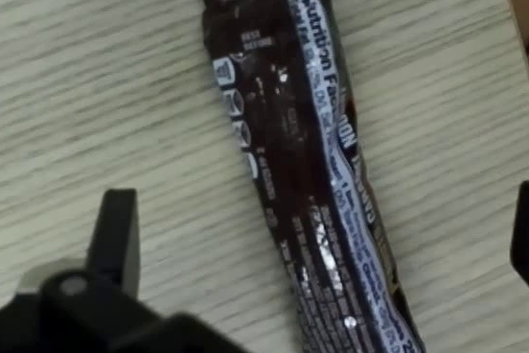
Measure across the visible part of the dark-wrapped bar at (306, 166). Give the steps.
Real span ≈ 2.9 cm
Endpoints: (252, 180), (361, 153)
Span in the image = √((361 − 252)² + (180 − 153)²) = 112 px
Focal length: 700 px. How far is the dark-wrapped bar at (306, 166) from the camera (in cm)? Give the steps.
Depth = focal length × real span ÷ span in the image = 700 × 2.9 ÷ 112 = 18.1 cm
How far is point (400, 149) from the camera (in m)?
0.21
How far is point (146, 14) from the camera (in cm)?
19.2
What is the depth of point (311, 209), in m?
0.18
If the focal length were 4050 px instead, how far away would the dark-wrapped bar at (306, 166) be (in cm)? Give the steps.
Depth = focal length × real span ÷ span in the image = 4050 × 2.9 ÷ 112 = 104.9 cm
